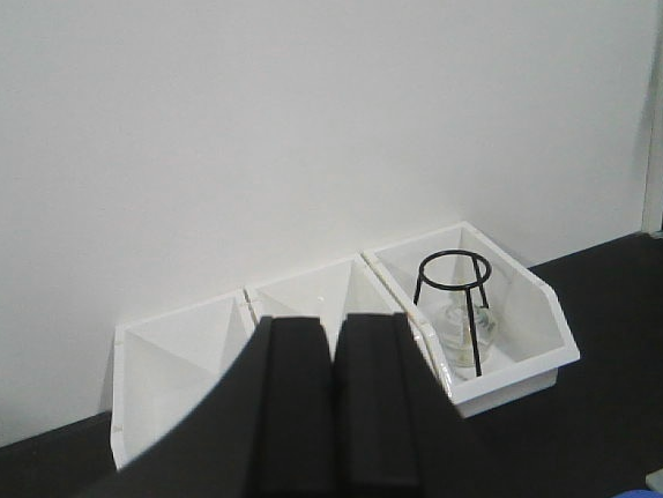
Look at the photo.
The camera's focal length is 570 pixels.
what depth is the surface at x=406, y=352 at about 4.3 inches
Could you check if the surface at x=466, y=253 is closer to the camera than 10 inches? no
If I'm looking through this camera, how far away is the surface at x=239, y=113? about 24.6 inches
